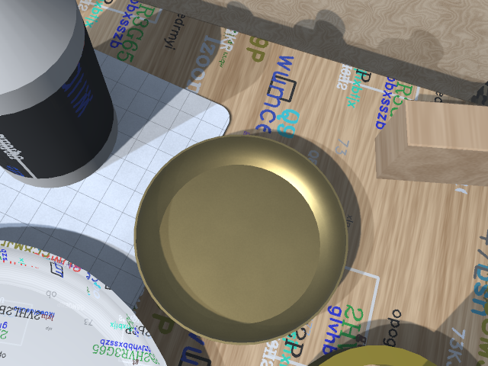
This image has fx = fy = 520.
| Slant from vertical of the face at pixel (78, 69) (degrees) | 0 degrees |
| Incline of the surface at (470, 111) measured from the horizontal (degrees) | 0 degrees |
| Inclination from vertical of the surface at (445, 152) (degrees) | 1 degree |
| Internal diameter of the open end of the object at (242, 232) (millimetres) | 100 millimetres |
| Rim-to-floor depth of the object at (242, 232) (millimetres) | 17 millimetres |
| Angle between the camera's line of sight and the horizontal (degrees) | 71 degrees |
